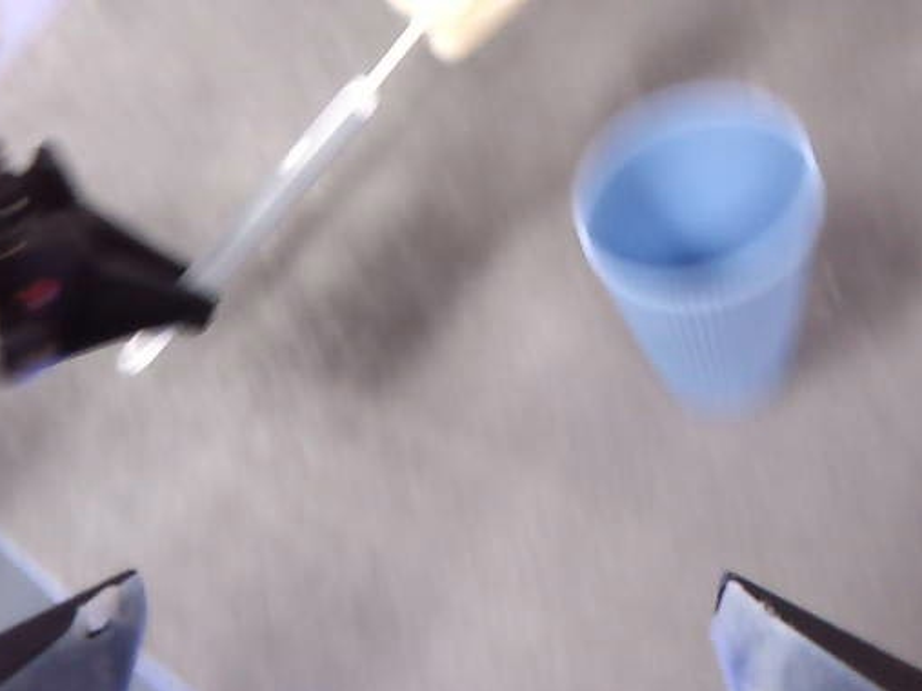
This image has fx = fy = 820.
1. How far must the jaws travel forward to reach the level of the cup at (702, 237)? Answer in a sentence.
The forward distance from the fingertips along the tool axis to the cup at (702, 237) is 22 cm.
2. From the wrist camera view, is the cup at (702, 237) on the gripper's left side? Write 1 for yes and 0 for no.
0
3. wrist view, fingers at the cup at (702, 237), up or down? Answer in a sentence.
In the wrist camera frame, the gripper points at the cup at (702, 237) by going up.
